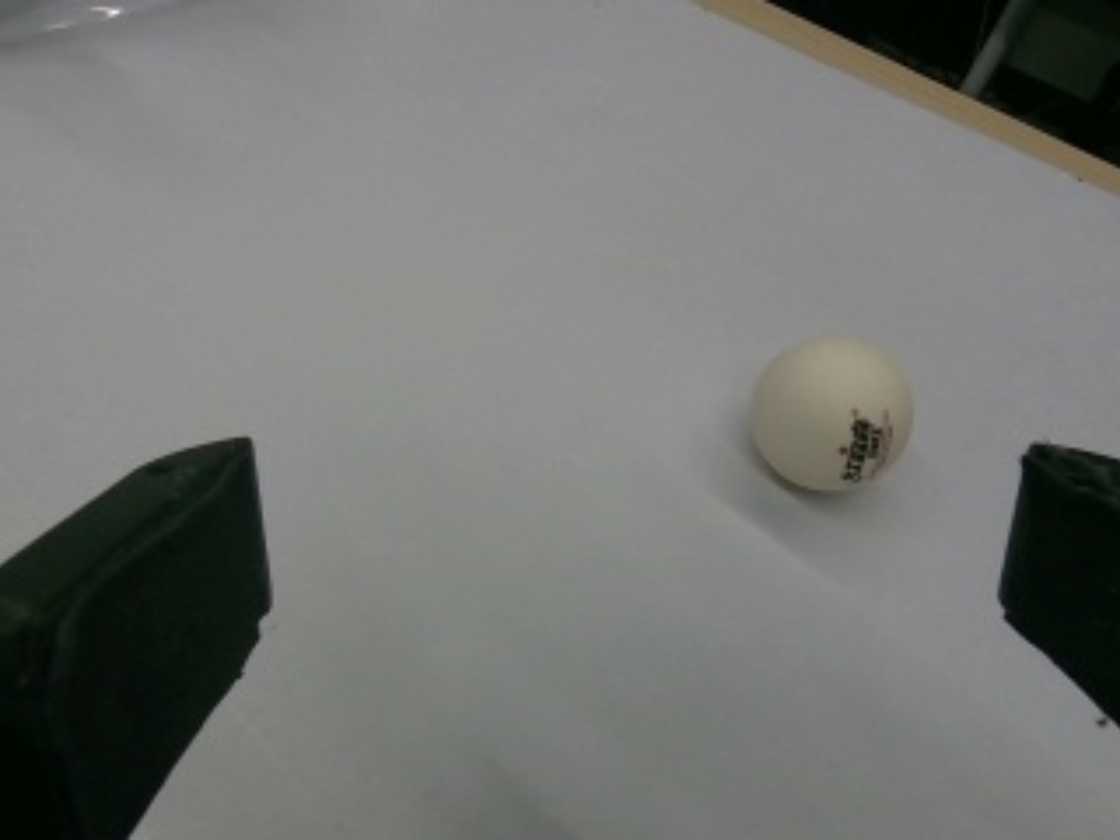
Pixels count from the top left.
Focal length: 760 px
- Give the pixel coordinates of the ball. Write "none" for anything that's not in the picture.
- x=831, y=414
